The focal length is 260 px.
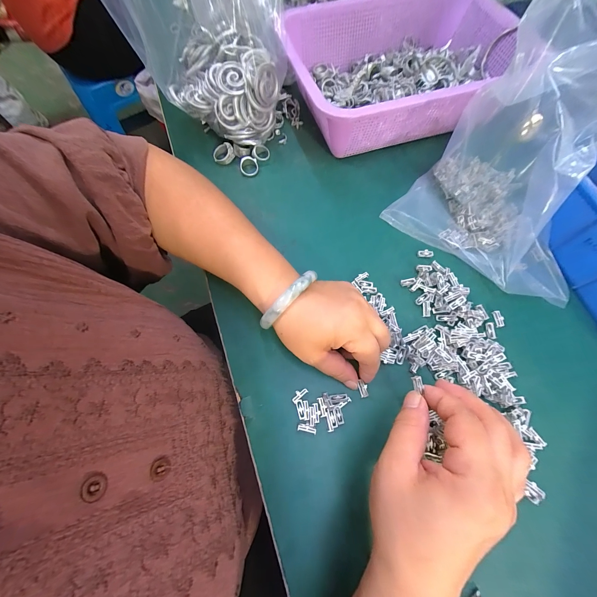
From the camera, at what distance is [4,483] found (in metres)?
0.124

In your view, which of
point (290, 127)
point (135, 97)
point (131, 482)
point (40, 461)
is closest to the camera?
point (40, 461)

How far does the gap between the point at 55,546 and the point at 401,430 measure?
19.7 centimetres

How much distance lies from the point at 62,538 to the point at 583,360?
1.385ft

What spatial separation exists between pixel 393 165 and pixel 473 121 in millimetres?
95

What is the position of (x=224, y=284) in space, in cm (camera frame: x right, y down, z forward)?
(-7.8, -1.5, 27.2)

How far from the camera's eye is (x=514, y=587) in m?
0.193

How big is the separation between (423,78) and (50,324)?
0.485m

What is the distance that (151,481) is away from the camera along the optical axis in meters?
0.170

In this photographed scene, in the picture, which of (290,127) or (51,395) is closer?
(51,395)

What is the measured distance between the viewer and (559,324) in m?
0.267

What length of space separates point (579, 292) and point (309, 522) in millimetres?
350

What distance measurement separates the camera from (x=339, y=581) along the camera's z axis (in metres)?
0.195

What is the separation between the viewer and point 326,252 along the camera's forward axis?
1.005 feet

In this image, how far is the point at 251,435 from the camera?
0.228m

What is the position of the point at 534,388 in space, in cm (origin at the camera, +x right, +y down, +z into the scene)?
(22.3, 8.5, 24.3)

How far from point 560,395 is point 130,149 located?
1.489 ft

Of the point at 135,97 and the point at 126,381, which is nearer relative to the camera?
the point at 126,381

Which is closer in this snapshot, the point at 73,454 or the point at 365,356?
the point at 73,454

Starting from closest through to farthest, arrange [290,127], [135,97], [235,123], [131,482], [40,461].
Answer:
[40,461]
[131,482]
[235,123]
[290,127]
[135,97]

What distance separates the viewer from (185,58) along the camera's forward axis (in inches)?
13.40

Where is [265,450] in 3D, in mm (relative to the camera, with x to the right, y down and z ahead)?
(-28, 131, 223)

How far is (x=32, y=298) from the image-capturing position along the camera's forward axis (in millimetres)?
154
